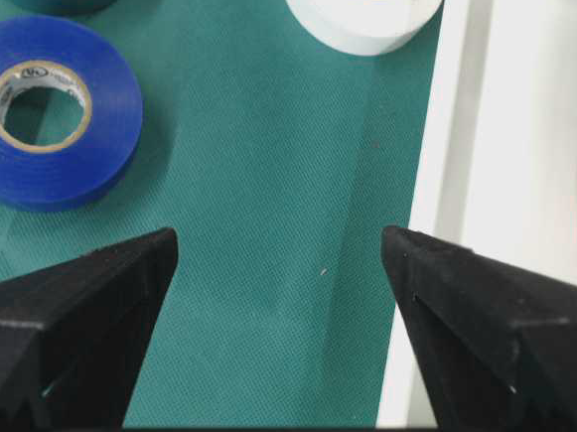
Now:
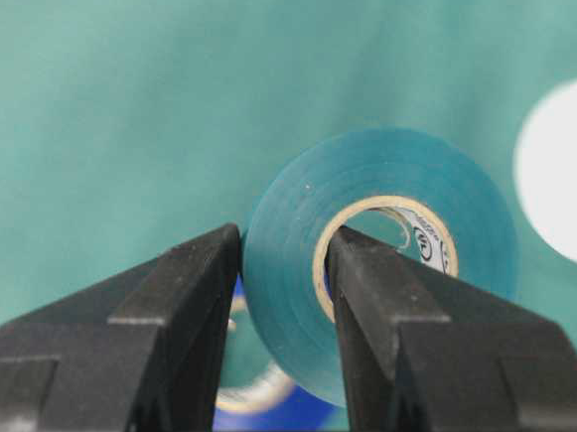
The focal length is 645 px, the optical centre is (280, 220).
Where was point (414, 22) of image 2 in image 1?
out of view
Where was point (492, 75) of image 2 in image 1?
out of view
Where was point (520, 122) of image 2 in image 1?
out of view
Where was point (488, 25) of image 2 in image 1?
out of view
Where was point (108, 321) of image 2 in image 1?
on the gripper
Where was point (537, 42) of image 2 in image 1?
out of view
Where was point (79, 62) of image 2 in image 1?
out of view
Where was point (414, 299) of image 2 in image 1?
on the gripper
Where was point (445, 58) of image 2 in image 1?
out of view
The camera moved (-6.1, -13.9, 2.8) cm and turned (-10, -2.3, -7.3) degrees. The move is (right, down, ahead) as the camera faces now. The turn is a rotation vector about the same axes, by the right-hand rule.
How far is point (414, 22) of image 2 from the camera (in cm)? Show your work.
Match in image 1: out of view, so can't triangulate
Depth by eye ≈ 24.0 cm
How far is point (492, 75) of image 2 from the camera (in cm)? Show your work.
Match in image 1: out of view, so can't triangulate
Depth by eye ≈ 24.7 cm
